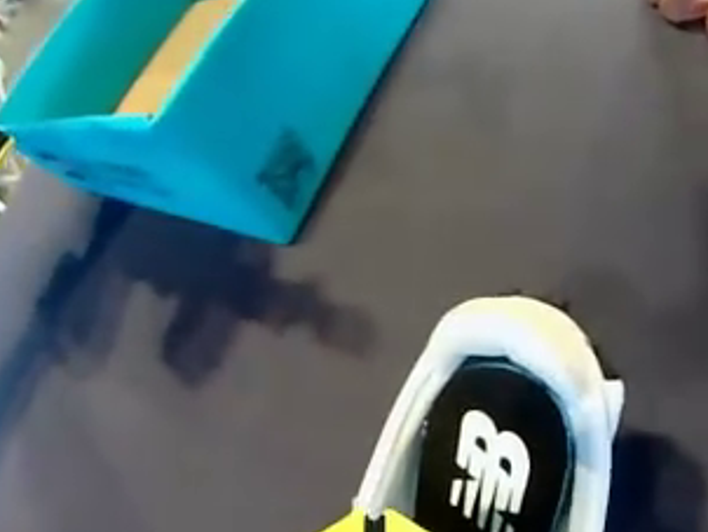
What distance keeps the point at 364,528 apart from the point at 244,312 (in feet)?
0.813

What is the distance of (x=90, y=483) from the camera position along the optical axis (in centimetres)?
34.0

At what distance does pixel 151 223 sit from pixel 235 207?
15.9 centimetres

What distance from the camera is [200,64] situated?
9.13 inches

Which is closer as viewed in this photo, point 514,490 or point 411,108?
point 514,490

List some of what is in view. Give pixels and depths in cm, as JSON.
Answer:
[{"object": "dark insole", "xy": [491, 472], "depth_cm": 16.0}]

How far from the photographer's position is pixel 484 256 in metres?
0.277

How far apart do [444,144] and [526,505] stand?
9.33 inches

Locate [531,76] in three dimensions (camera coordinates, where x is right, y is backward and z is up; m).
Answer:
(0.122, -0.315, 0.137)

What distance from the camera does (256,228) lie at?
33.0 cm

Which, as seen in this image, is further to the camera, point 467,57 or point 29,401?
point 29,401

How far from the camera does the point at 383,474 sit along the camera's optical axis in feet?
0.531

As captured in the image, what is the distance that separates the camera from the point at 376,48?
353 millimetres

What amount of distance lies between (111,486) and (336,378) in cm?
21.7

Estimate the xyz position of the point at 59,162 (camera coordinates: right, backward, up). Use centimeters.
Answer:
(-27.7, -40.2, 10.6)

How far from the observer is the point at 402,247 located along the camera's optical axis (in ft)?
0.991

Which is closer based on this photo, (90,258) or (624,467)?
(624,467)

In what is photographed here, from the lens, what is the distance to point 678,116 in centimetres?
25.8
